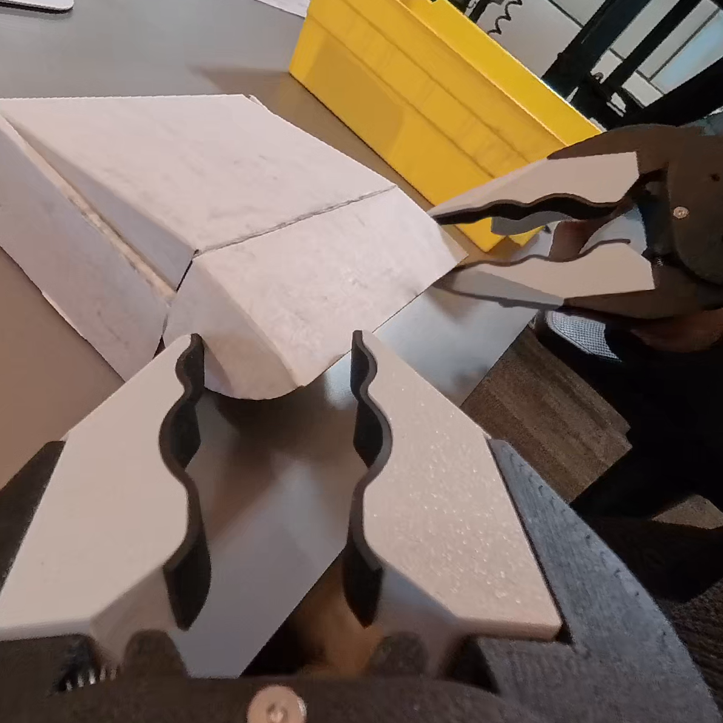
Give the 3D distance separating the point at x=418, y=167 and the point at x=569, y=588.
(A) 452 mm
(B) 637 mm
(C) 896 mm
Answer: (A)
Give the 3D distance separating the point at x=696, y=307 and the point at x=586, y=95.
(A) 2068 mm
(B) 4217 mm
(C) 1014 mm
(D) 8599 mm
Answer: (A)
Give the 3D distance separating the point at x=48, y=490 and the point at x=19, y=251.
(A) 143 mm
(B) 264 mm
(C) 488 mm
(D) 899 mm
Answer: (A)
From where the camera stands, is the point at x=19, y=251 or the point at x=569, y=588 closer?
(A) the point at x=19, y=251
(B) the point at x=569, y=588
Answer: (B)
Of the two, the point at x=48, y=490 and the point at x=586, y=95, which one is farther back?
(A) the point at x=48, y=490
(B) the point at x=586, y=95
Answer: (B)
